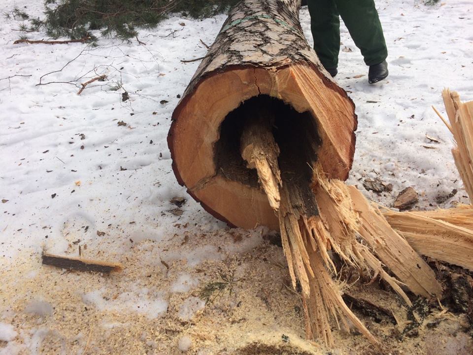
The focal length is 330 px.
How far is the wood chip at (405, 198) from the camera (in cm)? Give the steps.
Endpoints: (394, 207), (414, 189)
Physical span ≈ 15.4 cm
Apparent span = √((414 − 394)² + (207 − 189)²) = 27 px
Depth = focal length × physical span ÷ apparent span = 330 × 15.4 ÷ 27 = 188.2 cm
